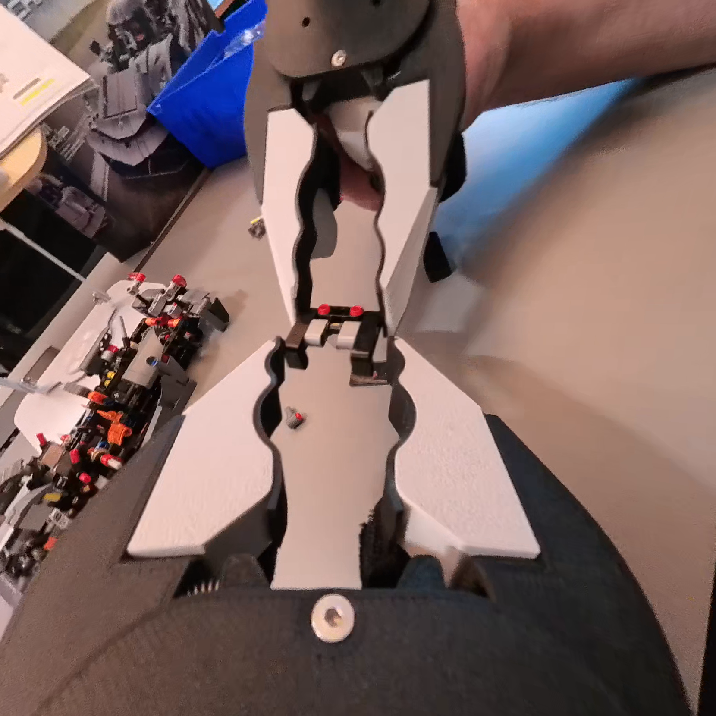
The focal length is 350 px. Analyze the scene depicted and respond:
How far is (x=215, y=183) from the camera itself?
514 millimetres

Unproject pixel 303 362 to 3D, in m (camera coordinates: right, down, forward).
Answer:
(-0.026, 0.003, 0.157)

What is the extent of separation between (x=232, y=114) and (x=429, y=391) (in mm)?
516

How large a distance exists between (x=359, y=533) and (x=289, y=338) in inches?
4.10

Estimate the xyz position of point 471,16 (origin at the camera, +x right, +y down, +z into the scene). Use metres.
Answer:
(0.055, -0.168, 0.187)

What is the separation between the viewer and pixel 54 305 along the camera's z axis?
1.028m

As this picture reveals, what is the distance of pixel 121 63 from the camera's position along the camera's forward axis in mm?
459

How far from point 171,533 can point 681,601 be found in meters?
0.162

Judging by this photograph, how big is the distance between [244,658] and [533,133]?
0.338 meters

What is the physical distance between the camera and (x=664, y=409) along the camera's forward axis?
0.151m

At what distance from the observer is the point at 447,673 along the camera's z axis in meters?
0.043

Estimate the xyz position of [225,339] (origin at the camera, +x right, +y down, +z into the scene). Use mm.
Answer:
(-121, -15, 306)

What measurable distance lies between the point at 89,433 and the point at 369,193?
268 millimetres

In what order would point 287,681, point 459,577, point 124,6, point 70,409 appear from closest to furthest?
point 287,681 < point 459,577 < point 70,409 < point 124,6

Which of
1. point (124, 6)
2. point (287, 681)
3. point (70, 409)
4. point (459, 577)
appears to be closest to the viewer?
point (287, 681)

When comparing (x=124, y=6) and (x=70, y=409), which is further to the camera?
(x=124, y=6)

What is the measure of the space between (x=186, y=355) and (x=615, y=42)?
0.363 metres

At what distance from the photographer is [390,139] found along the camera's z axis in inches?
5.87

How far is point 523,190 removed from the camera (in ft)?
0.816

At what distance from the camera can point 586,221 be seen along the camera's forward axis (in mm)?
215

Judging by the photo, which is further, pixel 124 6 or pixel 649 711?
pixel 124 6

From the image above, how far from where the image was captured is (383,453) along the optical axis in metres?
0.189

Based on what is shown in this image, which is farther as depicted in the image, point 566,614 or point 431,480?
point 431,480
